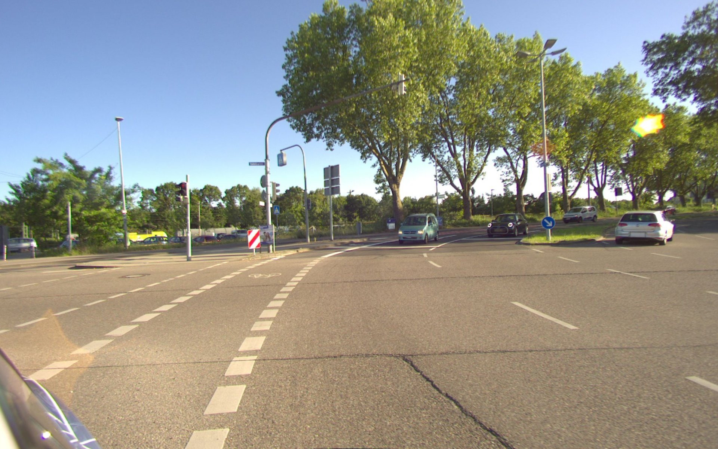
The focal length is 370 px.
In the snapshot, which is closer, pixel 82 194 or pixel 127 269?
pixel 127 269

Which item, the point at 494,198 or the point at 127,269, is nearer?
the point at 127,269

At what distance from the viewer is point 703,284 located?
23.9 feet

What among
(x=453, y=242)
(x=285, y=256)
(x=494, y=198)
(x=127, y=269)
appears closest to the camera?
(x=127, y=269)

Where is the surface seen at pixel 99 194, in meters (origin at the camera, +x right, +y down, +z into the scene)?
(-17.93, -1.96, 26.34)

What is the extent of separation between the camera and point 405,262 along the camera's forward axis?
12.5 metres

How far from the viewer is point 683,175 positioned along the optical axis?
72.1m

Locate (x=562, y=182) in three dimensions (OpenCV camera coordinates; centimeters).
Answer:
(3017, -577, 5384)

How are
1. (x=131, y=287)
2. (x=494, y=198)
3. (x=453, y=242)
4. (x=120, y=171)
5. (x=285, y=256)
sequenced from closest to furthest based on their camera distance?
(x=131, y=287) → (x=285, y=256) → (x=453, y=242) → (x=120, y=171) → (x=494, y=198)

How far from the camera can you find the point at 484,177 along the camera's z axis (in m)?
43.9

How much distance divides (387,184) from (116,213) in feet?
79.3

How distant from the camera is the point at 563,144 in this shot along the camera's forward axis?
1781 inches

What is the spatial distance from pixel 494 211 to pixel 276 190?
45.4m

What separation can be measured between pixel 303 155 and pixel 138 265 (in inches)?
464

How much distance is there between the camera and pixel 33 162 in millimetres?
24891

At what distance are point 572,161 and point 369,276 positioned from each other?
5863cm

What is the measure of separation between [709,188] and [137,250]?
103 m

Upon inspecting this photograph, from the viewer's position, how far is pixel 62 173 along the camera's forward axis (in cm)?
2490

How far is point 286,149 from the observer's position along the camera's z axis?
2526cm

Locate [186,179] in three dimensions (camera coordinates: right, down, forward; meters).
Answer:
(-6.90, -1.76, 15.44)

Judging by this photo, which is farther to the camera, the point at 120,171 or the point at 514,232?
the point at 120,171

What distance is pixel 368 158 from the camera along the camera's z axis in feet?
144

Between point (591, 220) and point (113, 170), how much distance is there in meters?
47.9
